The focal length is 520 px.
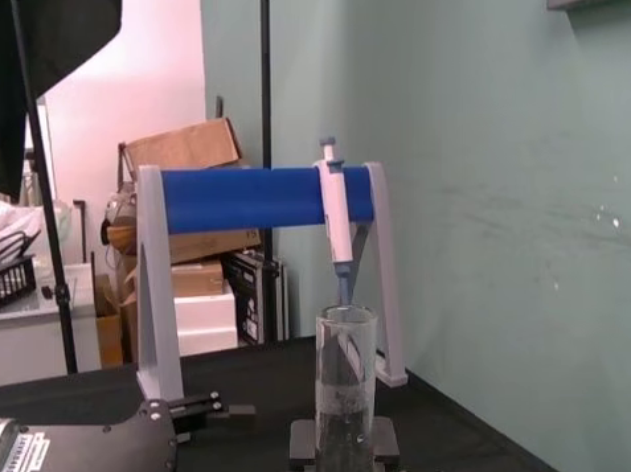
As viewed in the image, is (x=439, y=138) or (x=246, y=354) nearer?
(x=246, y=354)

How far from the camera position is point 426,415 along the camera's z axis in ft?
1.93

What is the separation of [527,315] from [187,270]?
117.8 cm

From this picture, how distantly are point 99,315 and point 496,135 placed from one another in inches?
70.74

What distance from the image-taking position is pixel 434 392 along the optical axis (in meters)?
0.64

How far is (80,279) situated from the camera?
1.34 metres

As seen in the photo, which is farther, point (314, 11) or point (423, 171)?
point (314, 11)

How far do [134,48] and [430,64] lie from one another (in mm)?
1907

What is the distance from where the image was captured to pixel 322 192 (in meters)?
0.62

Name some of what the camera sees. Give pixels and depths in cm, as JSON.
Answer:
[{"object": "stand", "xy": [16, 33], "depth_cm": 98.0}]

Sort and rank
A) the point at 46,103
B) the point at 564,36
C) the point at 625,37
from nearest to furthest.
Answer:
the point at 625,37 → the point at 564,36 → the point at 46,103

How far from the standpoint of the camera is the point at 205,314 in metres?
1.70

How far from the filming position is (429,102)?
41.36 inches

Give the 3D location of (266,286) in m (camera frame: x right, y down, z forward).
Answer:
(-0.117, 0.120, 1.237)

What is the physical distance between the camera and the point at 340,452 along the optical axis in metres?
0.15

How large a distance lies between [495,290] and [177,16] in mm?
2215

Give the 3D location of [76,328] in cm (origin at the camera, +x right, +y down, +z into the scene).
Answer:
(-53.4, 20.7, 114.7)

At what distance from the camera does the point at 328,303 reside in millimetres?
1546
